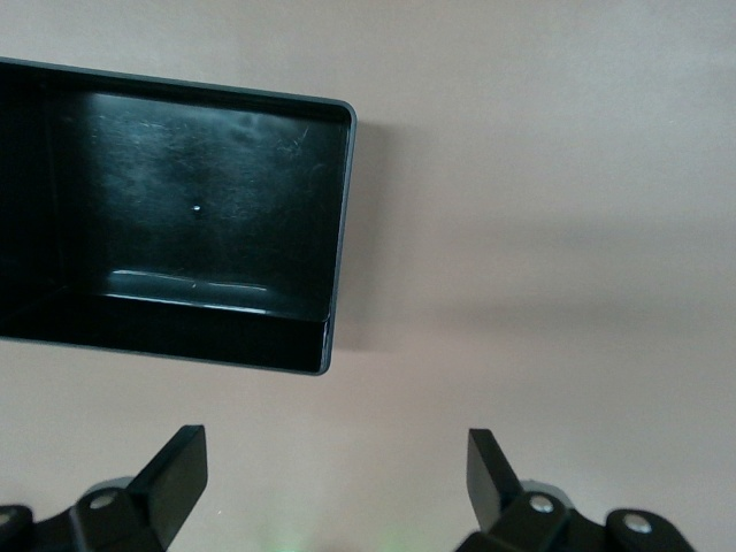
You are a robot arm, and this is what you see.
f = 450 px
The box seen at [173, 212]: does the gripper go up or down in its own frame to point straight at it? Up
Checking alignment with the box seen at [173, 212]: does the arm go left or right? Left
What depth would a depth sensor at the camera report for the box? 47.1 centimetres
